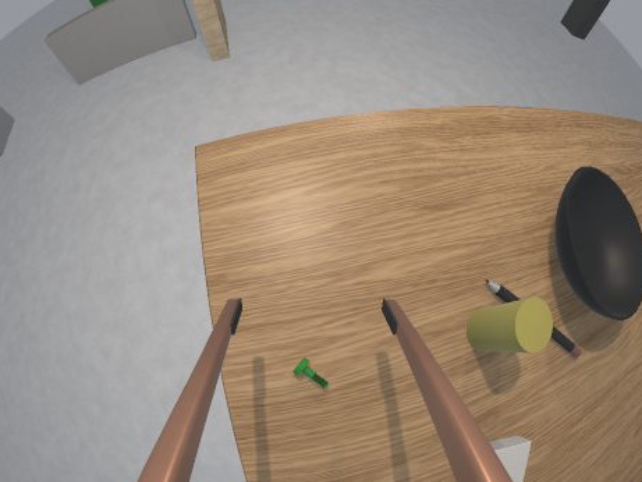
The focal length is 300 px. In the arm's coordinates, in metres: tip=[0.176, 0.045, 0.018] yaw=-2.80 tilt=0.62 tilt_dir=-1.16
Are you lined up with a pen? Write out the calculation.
Pen: pixel (556, 335)
Going straight down, the gripper lands at: (312, 312)
Error right in the picture ≈ 0.231 m
Error up in the picture ≈ -0.036 m
Picture right, in the arm's axes = (cos(yaw), sin(yaw)) = (cos(-2.80), sin(-2.80)) = (-0.942, -0.335)
Picture up, in the arm's axes = (-sin(yaw), cos(yaw)) = (0.335, -0.942)
Move = error right · picture right + error up · picture up = 0.231 · (-0.942, -0.335) + (-0.036) · (0.335, -0.942) = (-0.230, -0.043) m
Goal = tip + move = (0.176, 0.045) + (-0.230, -0.043) = (-0.054, 0.002) m
Length of the move = √((-0.230)² + (-0.043)²) = 0.234 m
Lined up (within 0.02 m)? 0.234 ≥ 0.02, so no
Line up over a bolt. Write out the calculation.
Bolt: pixel (309, 372)
Going straight down, the gripper lands at: (312, 312)
Error right in the picture ≈ -0.002 m
Error up in the picture ≈ -0.045 m
Picture right, in the arm's axes = (cos(yaw), sin(yaw)) = (cos(-2.80), sin(-2.80)) = (-0.942, -0.335)
Picture up, in the arm's axes = (-sin(yaw), cos(yaw)) = (0.335, -0.942)
Move = error right · picture right + error up · picture up = -0.002 · (-0.942, -0.335) + (-0.045) · (0.335, -0.942) = (-0.013, 0.043) m
Goal = tip + move = (0.176, 0.045) + (-0.013, 0.043) = (0.163, 0.088) m
Length of the move = √((-0.013)² + 0.043²) = 0.045 m
Lined up before the move (within 0.02 m)? 0.045 ≥ 0.02, so no
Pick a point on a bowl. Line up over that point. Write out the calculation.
Bowl: pixel (600, 244)
Going straight down, the gripper lands at: (312, 312)
Error right in the picture ≈ 0.341 m
Error up in the picture ≈ 0.054 m
Picture right, in the arm's axes = (cos(yaw), sin(yaw)) = (cos(-2.80), sin(-2.80)) = (-0.942, -0.335)
Picture up, in the arm's axes = (-sin(yaw), cos(yaw)) = (0.335, -0.942)
Move = error right · picture right + error up · picture up = 0.341 · (-0.942, -0.335) + 0.054 · (0.335, -0.942) = (-0.303, -0.165) m
Goal = tip + move = (0.176, 0.045) + (-0.303, -0.165) = (-0.127, -0.120) m
Length of the move = √((-0.303)² + (-0.165)²) = 0.345 m
Lined up before the move (within 0.02 m)? 0.345 ≥ 0.02, so no
